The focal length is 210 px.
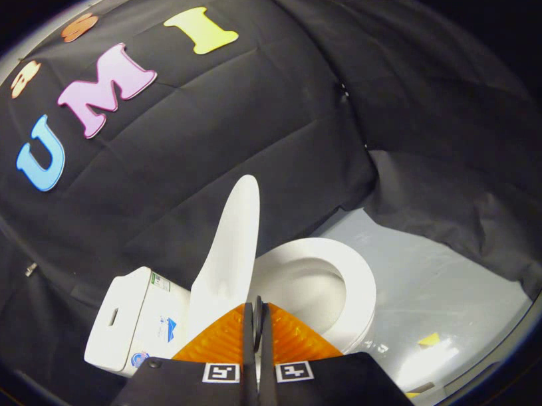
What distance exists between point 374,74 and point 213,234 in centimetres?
97.1

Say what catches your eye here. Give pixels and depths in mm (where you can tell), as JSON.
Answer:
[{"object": "open bowl", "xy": [306, 289]}, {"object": "small yellow marker", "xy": [429, 339]}, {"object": "tank", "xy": [132, 319], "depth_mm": 329}]

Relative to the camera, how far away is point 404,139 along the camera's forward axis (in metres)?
0.664

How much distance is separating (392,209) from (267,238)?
0.746 meters

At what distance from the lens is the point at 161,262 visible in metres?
0.896

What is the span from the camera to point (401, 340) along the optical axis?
49.6cm

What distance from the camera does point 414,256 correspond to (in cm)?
76.4

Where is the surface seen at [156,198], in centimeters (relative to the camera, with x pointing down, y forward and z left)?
(-2.5, 74.6, 44.1)

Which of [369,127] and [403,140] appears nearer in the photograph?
[403,140]

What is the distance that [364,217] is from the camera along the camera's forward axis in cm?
110.0

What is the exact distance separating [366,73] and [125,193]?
3.346 feet

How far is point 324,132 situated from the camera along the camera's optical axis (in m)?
0.804

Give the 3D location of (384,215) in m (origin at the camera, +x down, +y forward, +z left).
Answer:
(0.078, 1.158, -0.682)

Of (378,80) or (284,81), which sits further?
(284,81)

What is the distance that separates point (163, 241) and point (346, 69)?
109.9 centimetres

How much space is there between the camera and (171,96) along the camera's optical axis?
0.580 meters

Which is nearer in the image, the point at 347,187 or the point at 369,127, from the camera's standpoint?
the point at 369,127

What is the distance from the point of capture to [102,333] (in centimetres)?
29.5
